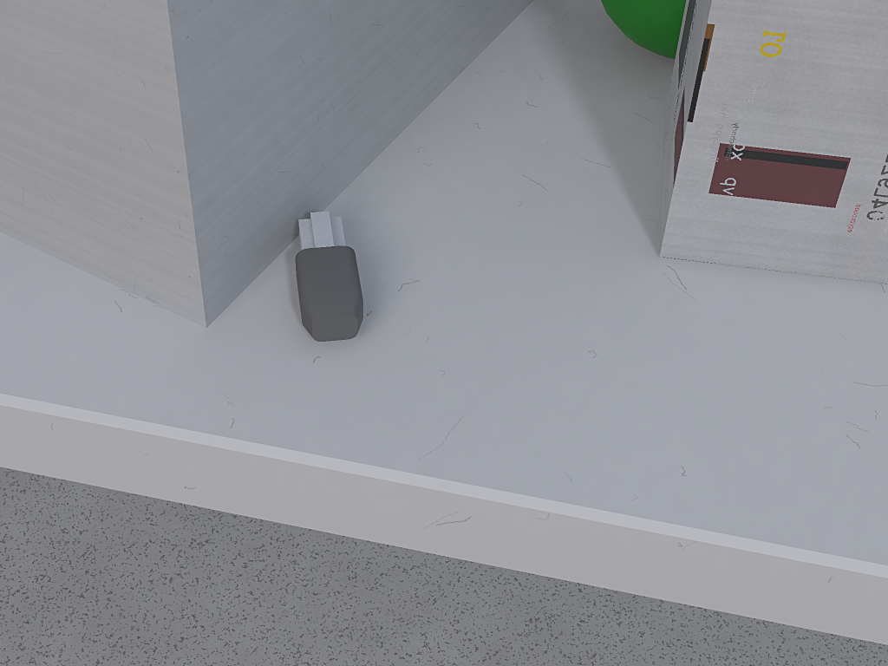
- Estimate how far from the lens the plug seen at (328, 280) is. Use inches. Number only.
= 14.0
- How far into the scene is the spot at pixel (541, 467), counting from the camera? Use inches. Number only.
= 13.1
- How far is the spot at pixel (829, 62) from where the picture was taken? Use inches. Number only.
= 13.2
